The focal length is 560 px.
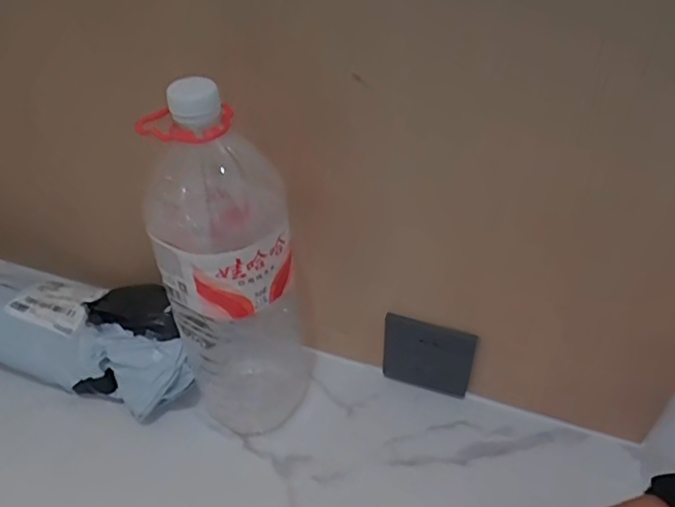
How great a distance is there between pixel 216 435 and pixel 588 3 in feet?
1.55

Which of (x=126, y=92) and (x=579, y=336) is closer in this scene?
(x=126, y=92)

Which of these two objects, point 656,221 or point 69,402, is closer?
point 656,221

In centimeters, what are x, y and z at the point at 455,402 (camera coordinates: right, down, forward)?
(11.7, 14.6, 55.5)

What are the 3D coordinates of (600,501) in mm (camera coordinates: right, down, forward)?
(228, 214, 486)

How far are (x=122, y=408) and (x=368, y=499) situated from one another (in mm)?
250

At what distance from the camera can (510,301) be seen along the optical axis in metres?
0.53

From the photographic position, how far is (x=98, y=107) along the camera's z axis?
49.8cm

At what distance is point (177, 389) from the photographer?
0.53 meters

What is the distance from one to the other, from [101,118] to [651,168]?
440 millimetres

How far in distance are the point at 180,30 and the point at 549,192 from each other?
29.1 cm

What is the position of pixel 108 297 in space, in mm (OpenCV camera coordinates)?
(-236, 45, 580)

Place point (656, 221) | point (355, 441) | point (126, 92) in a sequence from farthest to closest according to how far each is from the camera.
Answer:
point (355, 441)
point (126, 92)
point (656, 221)

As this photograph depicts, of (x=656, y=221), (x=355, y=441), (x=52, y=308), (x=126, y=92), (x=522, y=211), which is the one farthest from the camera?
(x=52, y=308)

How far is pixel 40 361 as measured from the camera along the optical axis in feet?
1.86

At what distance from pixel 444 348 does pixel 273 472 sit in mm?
191

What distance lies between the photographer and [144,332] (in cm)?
53.3

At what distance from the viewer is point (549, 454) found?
521 millimetres

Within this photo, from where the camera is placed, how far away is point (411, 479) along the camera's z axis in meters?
0.50

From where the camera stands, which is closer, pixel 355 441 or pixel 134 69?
pixel 134 69

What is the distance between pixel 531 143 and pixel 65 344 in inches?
18.73

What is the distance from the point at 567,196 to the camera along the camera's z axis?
39.0cm

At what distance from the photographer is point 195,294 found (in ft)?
1.34
